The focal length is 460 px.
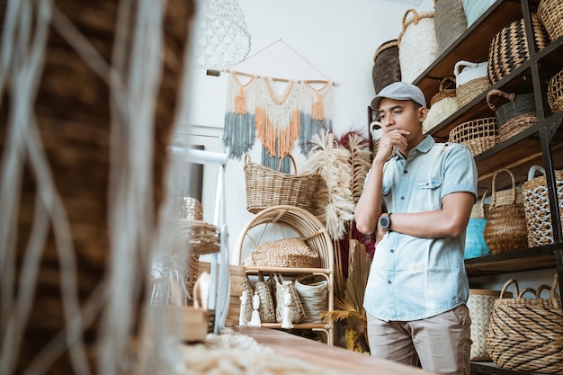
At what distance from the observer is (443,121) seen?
250 centimetres

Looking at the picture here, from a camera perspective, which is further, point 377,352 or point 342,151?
point 342,151

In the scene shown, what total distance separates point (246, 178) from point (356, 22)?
1638 mm

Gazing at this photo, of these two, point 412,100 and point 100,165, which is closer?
point 100,165

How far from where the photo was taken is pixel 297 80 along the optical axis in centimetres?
331

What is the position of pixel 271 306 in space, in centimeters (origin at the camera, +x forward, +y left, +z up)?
(250, 6, -65)

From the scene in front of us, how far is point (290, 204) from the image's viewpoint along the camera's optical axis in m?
2.74

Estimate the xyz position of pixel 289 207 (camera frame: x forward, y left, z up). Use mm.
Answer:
(2660, -45, -116)

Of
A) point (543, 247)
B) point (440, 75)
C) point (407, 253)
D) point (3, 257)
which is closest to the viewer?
point (3, 257)

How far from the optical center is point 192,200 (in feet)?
4.48

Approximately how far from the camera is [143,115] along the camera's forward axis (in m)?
0.23

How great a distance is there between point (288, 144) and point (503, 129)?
145cm

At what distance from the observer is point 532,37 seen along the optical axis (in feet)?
6.07

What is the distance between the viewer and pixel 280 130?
10.4 ft

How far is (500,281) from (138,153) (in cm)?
262

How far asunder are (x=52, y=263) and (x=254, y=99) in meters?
3.03

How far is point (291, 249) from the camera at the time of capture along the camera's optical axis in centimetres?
260

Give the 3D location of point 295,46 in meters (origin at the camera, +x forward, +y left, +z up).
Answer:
(3.38, -0.10, 1.05)

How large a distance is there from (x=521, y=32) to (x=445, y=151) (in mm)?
942

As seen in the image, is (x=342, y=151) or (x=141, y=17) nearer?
(x=141, y=17)

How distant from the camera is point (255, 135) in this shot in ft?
10.2

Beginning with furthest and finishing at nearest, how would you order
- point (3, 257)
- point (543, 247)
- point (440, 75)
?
1. point (440, 75)
2. point (543, 247)
3. point (3, 257)

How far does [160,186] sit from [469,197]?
3.94ft
